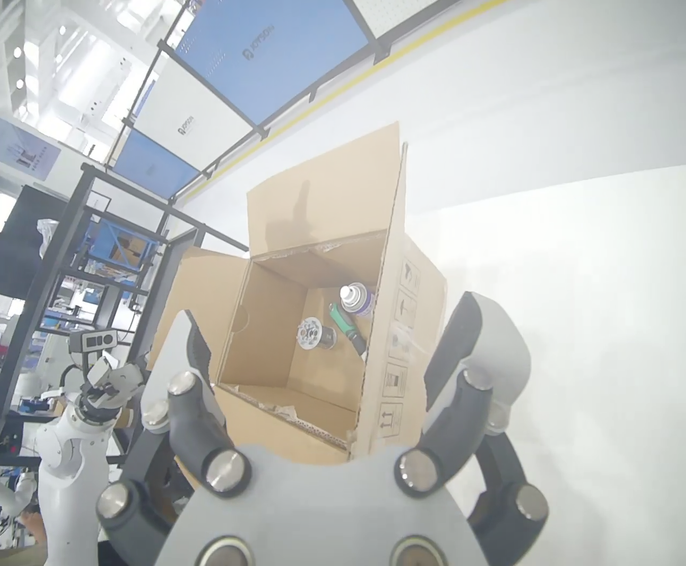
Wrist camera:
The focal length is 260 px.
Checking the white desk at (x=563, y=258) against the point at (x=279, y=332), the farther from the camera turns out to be the point at (x=279, y=332).
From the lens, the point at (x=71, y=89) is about 3.39 m away.
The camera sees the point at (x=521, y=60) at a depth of 1.15 m.
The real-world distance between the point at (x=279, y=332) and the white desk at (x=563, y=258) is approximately 0.47 m.
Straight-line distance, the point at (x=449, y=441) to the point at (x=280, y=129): 3.06 m.
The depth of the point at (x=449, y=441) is 0.06 m.
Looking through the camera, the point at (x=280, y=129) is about 2.58 m away.
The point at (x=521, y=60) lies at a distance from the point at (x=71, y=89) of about 5.72 m.
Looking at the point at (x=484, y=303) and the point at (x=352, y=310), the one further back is the point at (x=352, y=310).
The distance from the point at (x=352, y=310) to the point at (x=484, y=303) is 0.33 m.
